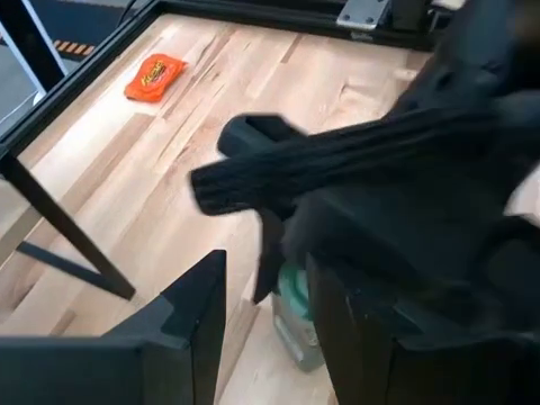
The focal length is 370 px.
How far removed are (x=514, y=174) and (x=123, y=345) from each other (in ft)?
0.407

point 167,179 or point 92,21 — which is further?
point 92,21

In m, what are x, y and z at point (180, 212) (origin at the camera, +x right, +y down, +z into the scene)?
(-0.088, 0.009, 0.350)

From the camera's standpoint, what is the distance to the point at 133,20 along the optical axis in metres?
0.543

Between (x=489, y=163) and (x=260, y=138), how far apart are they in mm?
92

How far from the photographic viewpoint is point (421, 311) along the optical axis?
0.070m

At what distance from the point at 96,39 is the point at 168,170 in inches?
84.91

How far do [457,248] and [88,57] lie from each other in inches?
20.90

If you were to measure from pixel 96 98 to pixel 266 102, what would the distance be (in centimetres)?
22.5

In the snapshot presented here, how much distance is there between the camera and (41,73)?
62.81 inches

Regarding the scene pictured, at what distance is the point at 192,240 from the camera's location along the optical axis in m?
0.331

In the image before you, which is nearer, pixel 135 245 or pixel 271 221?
pixel 271 221

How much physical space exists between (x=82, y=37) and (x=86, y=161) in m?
2.187

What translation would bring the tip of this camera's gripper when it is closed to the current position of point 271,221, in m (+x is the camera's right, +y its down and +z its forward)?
(0.000, -0.011, 0.072)

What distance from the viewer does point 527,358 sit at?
38 mm

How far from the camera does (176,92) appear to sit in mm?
456

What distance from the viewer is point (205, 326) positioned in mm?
69

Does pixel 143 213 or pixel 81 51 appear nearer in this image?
pixel 143 213

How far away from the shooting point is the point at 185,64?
1.595 feet

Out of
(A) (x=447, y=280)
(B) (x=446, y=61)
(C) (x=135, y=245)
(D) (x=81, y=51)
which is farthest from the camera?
(D) (x=81, y=51)

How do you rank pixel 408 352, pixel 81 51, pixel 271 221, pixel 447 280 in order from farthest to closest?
1. pixel 81 51
2. pixel 271 221
3. pixel 447 280
4. pixel 408 352

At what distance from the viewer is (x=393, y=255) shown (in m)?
0.101

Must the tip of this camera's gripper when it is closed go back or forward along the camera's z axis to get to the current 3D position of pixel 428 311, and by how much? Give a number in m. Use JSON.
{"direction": "back", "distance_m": 0.039}

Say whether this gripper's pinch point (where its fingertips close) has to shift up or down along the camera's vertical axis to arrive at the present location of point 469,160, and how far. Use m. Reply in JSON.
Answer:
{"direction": "up", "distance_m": 0.032}

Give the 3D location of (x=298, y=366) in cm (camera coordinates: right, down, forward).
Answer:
(2.0, 11.7, 26.1)

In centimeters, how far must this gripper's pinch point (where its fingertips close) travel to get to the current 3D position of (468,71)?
9.3

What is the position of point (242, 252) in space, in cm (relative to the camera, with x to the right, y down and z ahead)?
(-2.5, 4.4, 32.2)
